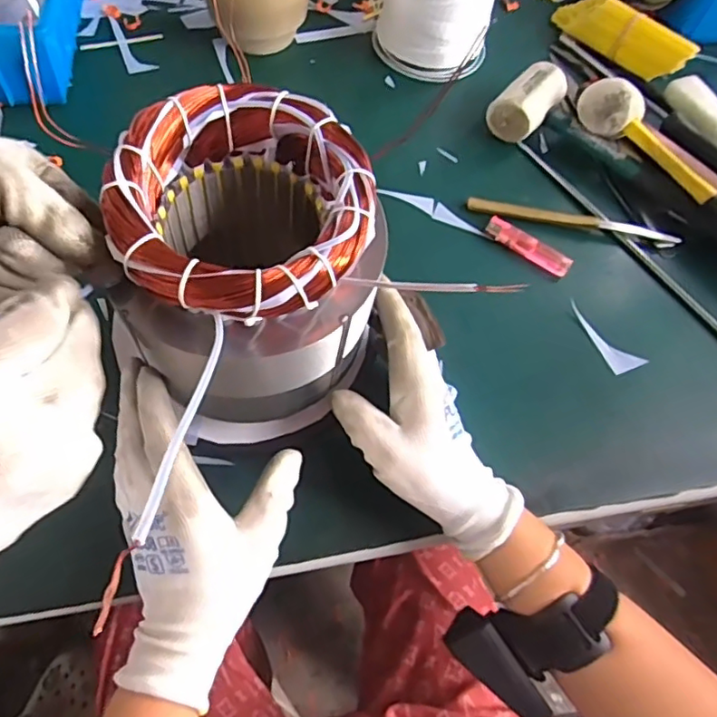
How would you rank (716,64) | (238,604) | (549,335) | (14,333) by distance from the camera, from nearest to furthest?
(14,333) < (238,604) < (549,335) < (716,64)

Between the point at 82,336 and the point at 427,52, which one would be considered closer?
the point at 82,336

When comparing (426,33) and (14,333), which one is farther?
(426,33)

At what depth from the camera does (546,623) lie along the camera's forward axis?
14.53 inches

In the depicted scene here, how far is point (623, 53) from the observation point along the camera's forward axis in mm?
633

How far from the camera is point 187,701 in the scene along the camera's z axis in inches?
12.53

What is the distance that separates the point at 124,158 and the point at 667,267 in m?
0.473

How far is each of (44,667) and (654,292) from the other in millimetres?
1077

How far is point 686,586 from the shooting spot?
1184mm

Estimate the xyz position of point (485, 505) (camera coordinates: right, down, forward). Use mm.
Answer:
(75, 86, 361)

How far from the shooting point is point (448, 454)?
358 mm

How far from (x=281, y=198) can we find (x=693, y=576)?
1151 millimetres

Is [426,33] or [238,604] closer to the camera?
[238,604]

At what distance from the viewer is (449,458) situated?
358mm

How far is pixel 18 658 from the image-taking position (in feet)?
3.166

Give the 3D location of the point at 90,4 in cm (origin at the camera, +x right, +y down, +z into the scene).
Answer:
(-30.3, -39.9, 60.3)

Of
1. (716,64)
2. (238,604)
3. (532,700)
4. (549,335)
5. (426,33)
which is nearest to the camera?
(238,604)

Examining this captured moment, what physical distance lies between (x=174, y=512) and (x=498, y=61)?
0.587 meters

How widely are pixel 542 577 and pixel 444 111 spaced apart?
1.459ft

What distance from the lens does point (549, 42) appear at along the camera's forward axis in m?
0.668

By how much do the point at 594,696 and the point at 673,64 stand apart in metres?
0.594

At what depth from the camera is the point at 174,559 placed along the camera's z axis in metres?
0.320

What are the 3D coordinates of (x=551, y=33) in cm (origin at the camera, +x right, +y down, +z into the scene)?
(22.7, -38.7, 67.4)
